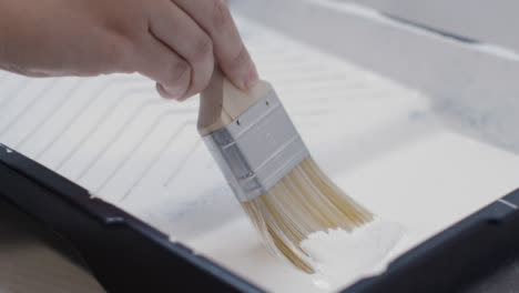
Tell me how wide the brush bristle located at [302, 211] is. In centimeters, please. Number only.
5.3

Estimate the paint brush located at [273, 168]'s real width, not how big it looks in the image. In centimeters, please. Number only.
4.4

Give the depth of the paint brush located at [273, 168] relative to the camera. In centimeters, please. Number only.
49.9

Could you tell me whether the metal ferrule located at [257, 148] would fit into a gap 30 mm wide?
no

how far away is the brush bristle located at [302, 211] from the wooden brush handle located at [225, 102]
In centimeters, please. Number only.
7.1

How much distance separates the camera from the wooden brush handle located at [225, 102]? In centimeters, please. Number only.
48.9

